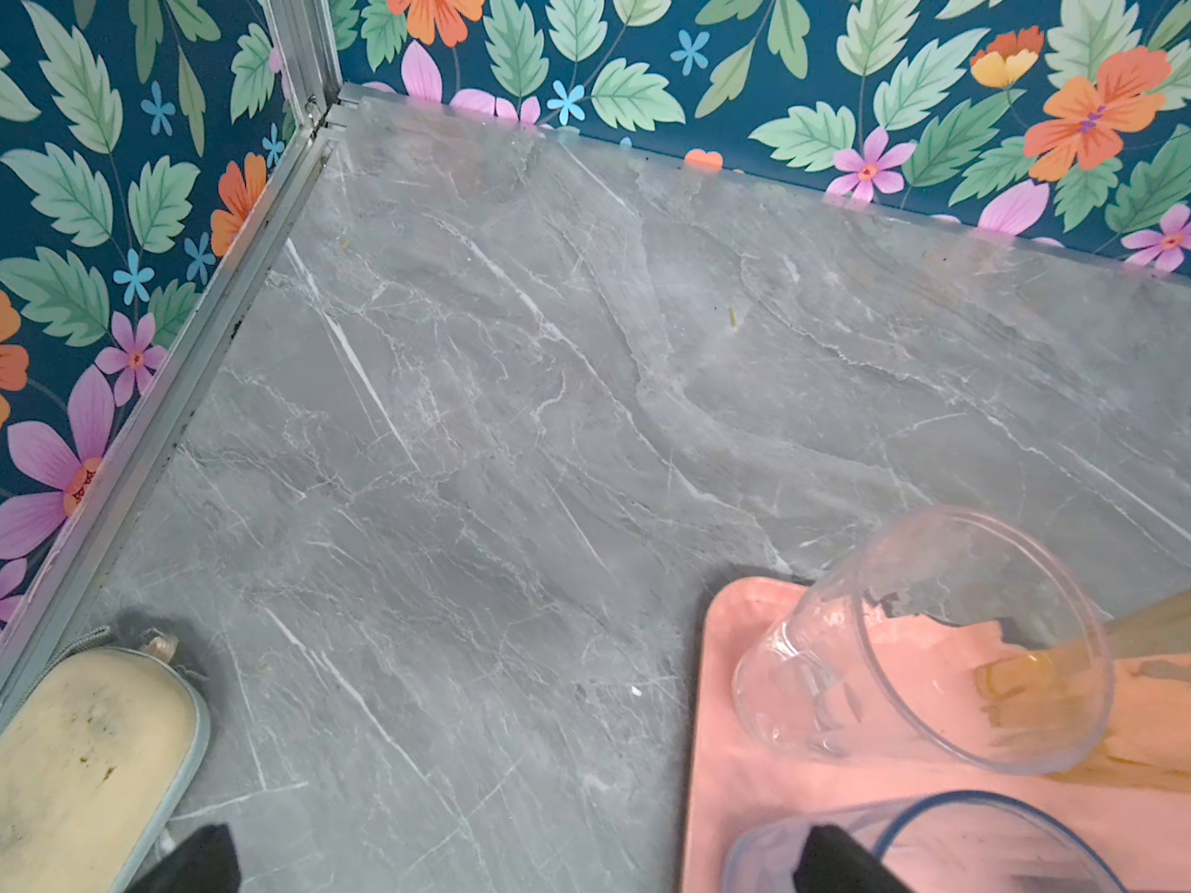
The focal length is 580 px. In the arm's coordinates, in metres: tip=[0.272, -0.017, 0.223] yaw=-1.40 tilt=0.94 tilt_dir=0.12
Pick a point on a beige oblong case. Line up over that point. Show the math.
Beige oblong case: at (38, 842)
Going straight down, the gripper lands at: (499, 845)
Error right in the picture ≈ -0.184 m
Error up in the picture ≈ 0.001 m
Picture right, in the arm's axes = (cos(yaw), sin(yaw)) = (cos(-1.40), sin(-1.40)) = (0.170, -0.985)
Picture up, in the arm's axes = (-sin(yaw), cos(yaw)) = (0.985, 0.170)
Move = error right · picture right + error up · picture up = -0.184 · (0.170, -0.985) + 0.001 · (0.985, 0.170) = (-0.030, 0.181) m
New position = tip + move = (0.272, -0.017) + (-0.030, 0.181) = (0.242, 0.164) m
Length of the move = √((-0.030)² + 0.181²) = 0.183 m
Lined up before moving (within 0.02 m)? 0.183 ≥ 0.02, so no
